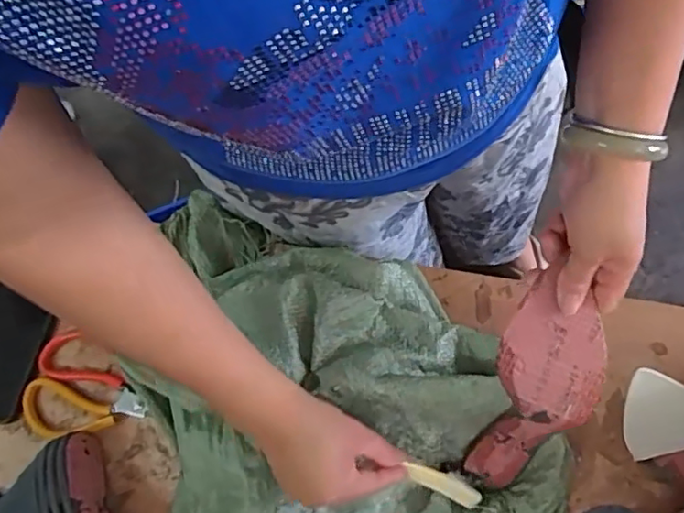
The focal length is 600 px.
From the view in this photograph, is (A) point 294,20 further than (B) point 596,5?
No

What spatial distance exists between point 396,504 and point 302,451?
149 mm

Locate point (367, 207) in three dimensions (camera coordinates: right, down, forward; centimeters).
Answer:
(2.5, -4.3, 52.1)

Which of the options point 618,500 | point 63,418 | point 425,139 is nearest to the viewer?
point 425,139

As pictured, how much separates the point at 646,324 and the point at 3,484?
66.3cm

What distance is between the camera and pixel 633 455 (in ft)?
1.726

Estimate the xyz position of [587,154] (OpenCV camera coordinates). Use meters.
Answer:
(0.168, -0.070, 0.386)

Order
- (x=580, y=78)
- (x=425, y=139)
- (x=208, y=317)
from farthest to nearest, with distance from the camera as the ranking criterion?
(x=208, y=317)
(x=580, y=78)
(x=425, y=139)

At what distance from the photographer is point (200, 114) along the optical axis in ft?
0.840

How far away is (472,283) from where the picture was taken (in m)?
0.608

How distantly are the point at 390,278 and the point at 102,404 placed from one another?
0.332 meters

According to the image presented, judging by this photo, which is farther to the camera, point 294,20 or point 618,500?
point 618,500

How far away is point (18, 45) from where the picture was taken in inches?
8.25

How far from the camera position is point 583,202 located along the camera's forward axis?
39.4 centimetres

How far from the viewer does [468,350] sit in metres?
0.534

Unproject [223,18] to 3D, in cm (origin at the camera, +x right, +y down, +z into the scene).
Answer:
(-3.7, -7.8, 19.8)

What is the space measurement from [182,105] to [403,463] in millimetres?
382

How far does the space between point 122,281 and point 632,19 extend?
14.20 inches

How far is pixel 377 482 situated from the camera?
0.490 meters

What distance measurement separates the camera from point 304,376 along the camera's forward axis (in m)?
0.534

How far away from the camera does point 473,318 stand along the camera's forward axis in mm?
602

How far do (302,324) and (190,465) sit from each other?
6.55 inches

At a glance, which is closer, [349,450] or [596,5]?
[596,5]
